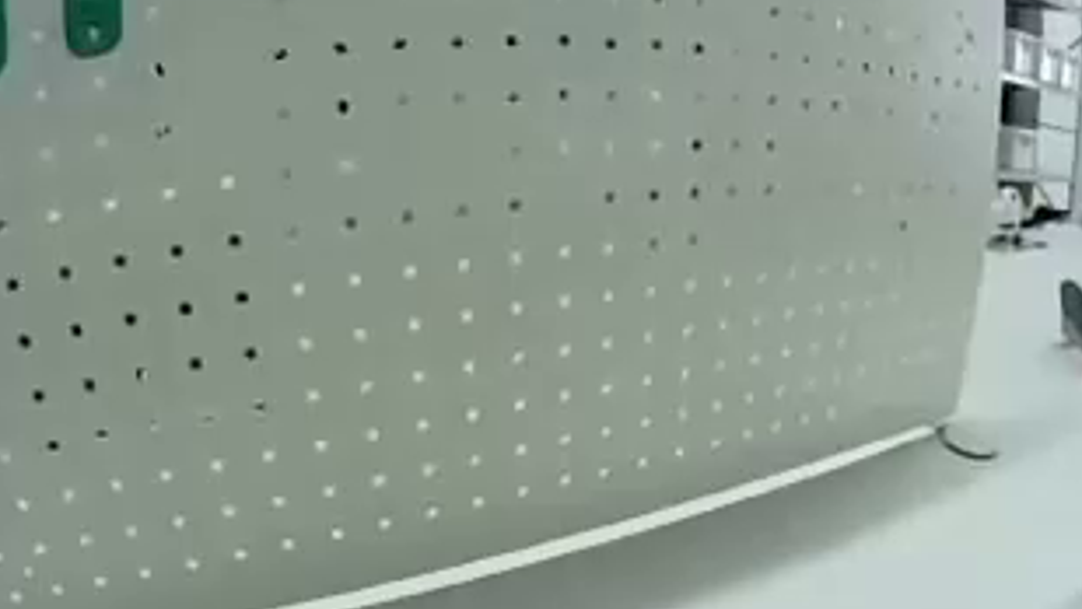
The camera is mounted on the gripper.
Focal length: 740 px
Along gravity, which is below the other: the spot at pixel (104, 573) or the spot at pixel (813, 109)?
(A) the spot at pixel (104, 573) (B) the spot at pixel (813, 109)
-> A
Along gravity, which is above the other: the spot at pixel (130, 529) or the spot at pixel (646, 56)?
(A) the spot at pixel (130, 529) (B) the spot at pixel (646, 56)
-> B
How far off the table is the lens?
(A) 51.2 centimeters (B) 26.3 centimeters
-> B
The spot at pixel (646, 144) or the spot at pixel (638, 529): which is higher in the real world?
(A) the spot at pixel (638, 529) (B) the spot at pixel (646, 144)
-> B
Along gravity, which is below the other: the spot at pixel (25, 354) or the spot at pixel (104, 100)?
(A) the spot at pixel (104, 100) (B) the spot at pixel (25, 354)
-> B
